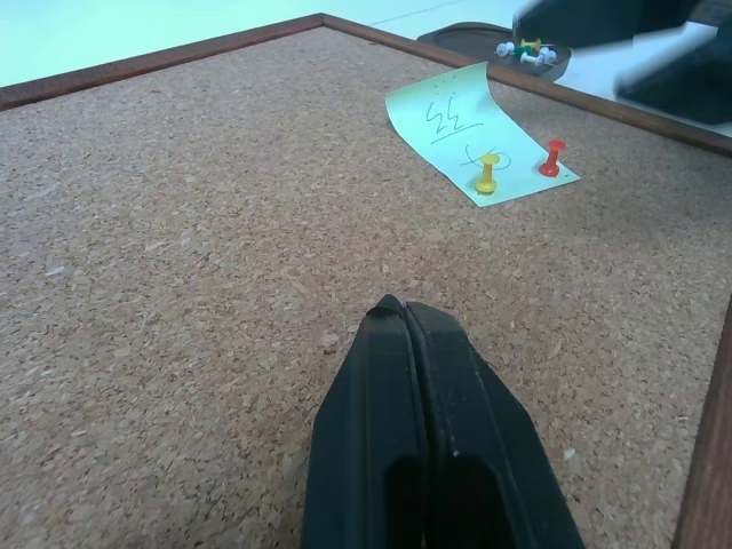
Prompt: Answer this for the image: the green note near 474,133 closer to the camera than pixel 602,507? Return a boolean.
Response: false

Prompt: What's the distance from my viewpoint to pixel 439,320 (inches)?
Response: Somewhere near 3.6 in.

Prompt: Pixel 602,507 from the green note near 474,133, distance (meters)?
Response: 0.155 m

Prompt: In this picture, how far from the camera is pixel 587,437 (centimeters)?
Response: Approximately 9.9 cm.

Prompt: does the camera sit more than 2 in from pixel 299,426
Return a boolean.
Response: true

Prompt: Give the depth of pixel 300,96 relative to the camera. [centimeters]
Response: 21.3 cm from the camera.

